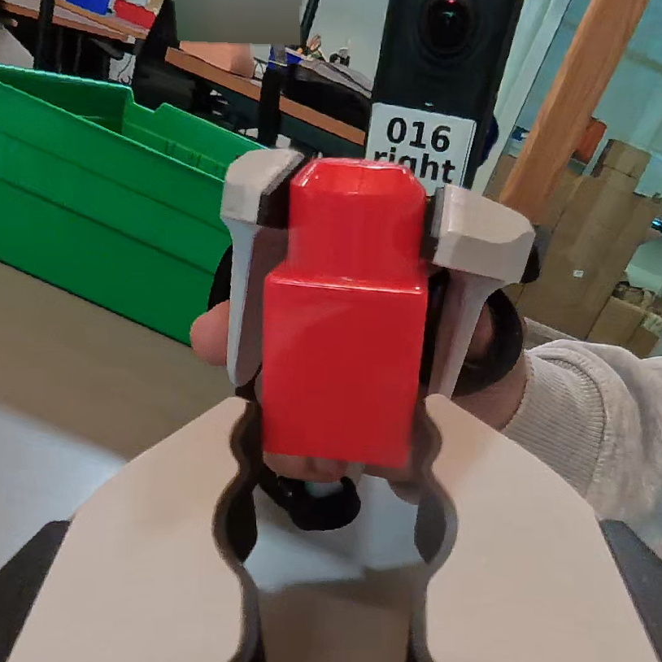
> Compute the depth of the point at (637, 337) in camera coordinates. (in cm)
446.9 centimetres.
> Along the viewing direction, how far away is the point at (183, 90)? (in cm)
340.3 centimetres.
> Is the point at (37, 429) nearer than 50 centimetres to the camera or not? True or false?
True.
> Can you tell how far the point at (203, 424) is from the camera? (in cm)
11.3 centimetres.
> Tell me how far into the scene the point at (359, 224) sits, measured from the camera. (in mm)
125 millimetres.
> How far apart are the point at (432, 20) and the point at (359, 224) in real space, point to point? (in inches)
6.0 inches.
